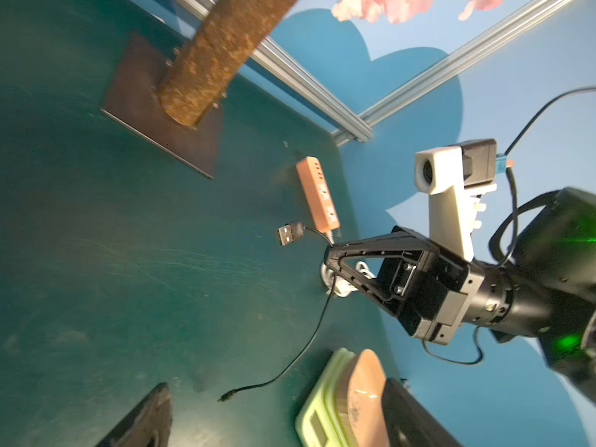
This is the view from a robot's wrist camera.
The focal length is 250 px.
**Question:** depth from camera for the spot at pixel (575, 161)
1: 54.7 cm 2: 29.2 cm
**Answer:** 1

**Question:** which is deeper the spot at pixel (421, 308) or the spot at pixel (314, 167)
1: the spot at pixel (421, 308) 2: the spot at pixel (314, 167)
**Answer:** 2

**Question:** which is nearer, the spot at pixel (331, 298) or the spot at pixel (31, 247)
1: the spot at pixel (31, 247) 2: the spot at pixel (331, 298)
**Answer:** 1

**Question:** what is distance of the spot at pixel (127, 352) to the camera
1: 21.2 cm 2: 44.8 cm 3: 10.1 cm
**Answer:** 1

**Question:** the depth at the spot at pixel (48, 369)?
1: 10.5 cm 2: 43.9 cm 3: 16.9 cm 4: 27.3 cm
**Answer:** 3

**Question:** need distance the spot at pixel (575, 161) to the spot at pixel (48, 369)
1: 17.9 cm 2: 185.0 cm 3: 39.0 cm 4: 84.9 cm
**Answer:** 4

